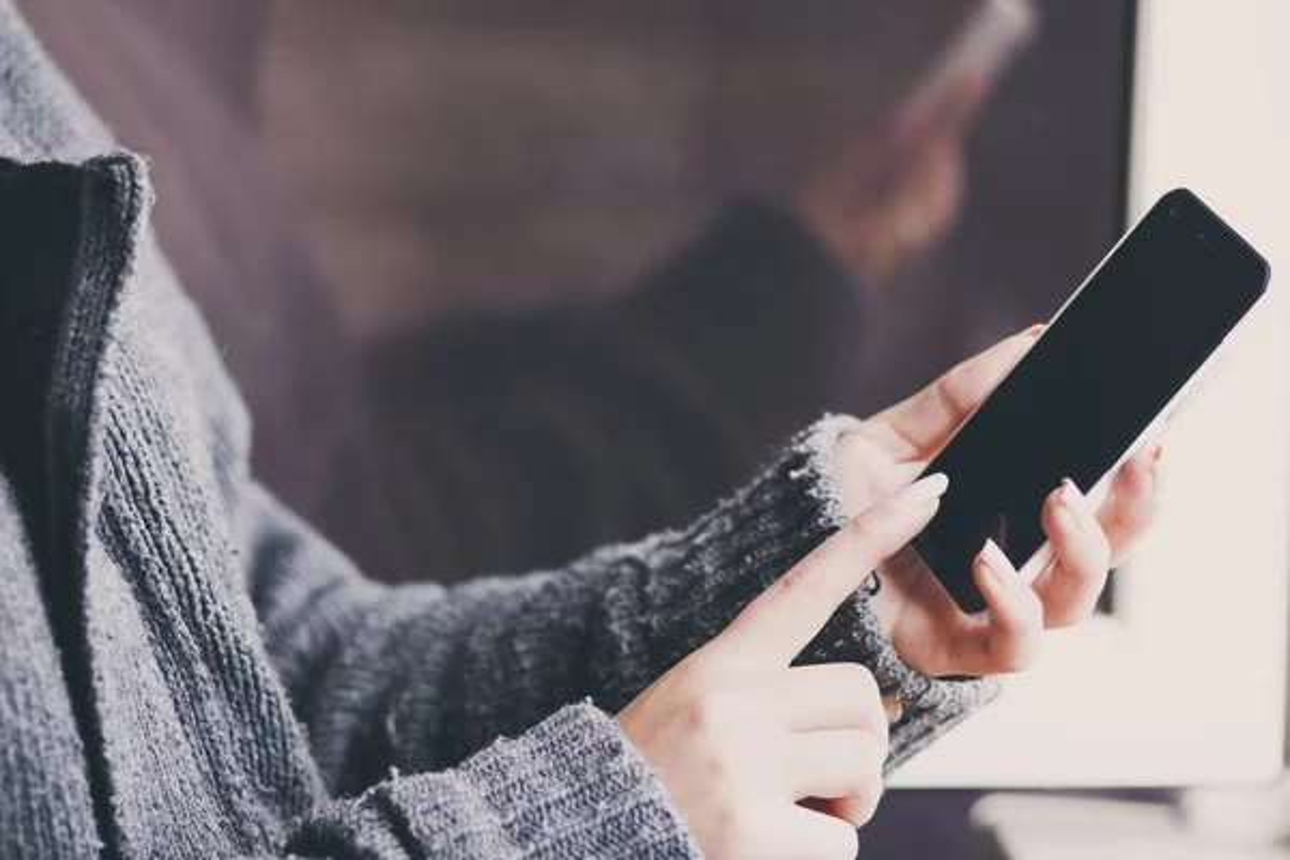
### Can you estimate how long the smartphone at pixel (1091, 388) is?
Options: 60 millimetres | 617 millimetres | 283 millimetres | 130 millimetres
130 millimetres

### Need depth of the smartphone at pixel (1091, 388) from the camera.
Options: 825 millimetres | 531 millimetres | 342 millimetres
531 millimetres

